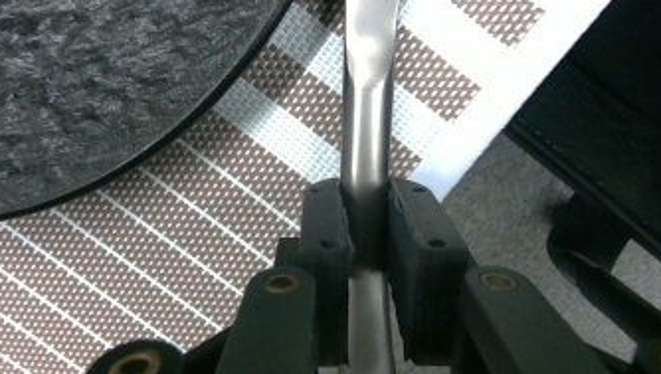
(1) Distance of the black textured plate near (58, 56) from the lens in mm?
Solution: 96mm.
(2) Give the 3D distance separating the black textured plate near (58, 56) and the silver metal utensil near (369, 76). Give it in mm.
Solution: 70mm.
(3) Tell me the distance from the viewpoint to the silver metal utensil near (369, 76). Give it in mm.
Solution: 85mm.
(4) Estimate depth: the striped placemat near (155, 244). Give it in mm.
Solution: 119mm.
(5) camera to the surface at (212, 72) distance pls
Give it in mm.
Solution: 87mm.
